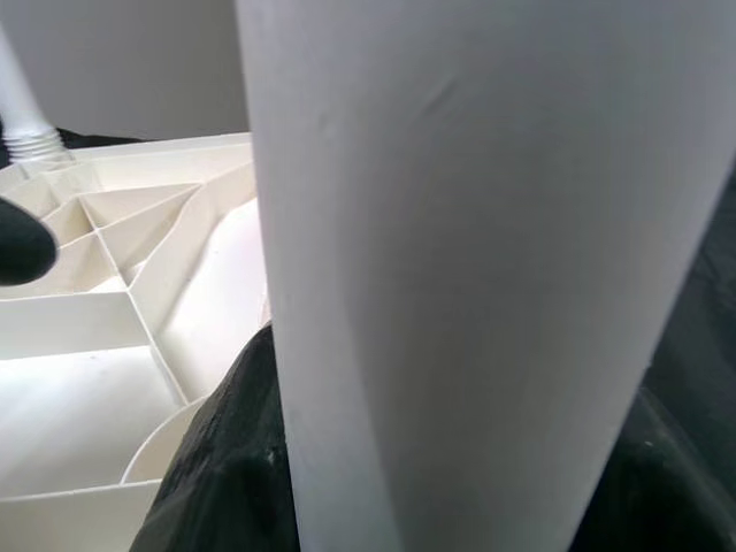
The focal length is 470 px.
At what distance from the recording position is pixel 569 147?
44mm

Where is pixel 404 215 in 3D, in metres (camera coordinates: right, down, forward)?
(0.004, -0.005, 0.047)

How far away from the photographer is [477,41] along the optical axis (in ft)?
0.131

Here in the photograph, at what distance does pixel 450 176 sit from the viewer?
0.045 m

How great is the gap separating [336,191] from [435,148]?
0.011 m

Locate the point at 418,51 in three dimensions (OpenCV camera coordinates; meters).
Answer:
(0.004, -0.019, 0.040)

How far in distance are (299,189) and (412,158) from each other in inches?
0.55

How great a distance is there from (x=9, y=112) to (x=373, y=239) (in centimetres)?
49.5

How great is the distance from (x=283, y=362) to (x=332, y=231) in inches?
0.74

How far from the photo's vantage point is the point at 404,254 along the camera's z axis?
49 millimetres

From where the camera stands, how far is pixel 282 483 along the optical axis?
5.8 cm

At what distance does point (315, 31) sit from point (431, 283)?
27mm

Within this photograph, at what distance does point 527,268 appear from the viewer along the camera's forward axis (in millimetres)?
49

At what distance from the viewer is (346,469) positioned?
0.184ft

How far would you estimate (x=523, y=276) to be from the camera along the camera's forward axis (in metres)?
0.049

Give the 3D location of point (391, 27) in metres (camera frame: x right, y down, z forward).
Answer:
(0.002, -0.021, 0.040)

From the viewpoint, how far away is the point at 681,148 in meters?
0.047
